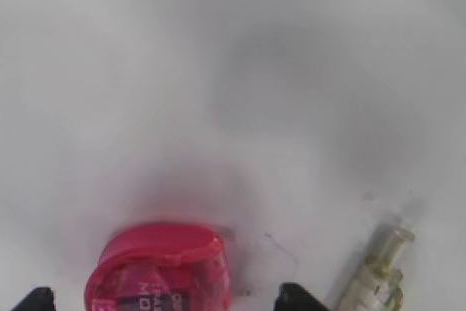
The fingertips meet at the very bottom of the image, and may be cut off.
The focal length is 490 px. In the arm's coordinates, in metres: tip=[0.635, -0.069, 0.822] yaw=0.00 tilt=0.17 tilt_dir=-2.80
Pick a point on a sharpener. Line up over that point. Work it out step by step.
Sharpener: pixel (160, 291)
Where the gripper would land: (168, 272)
Gap right in the picture ≈ -0.002 m
Gap up in the picture ≈ -0.005 m
Picture right, in the arm's axes = (cos(yaw), sin(yaw)) = (cos(0.00), sin(0.00)) = (1.000, 0.000)
Picture up, in the arm's axes = (-sin(yaw), cos(yaw)) = (0.000, 1.000)
Move = gap right · picture right + gap up · picture up = -0.002 · (1.000, 0.000) + (-0.005) · (0.000, 1.000) = (-0.002, -0.005) m
Goal = tip + move = (0.635, -0.069) + (-0.002, -0.005) = (0.633, -0.074) m
Length of the move = √((-0.002)² + (-0.005)²) = 0.005 m
Lined up already (within 0.02 m)? 0.005 < 0.02, so yes
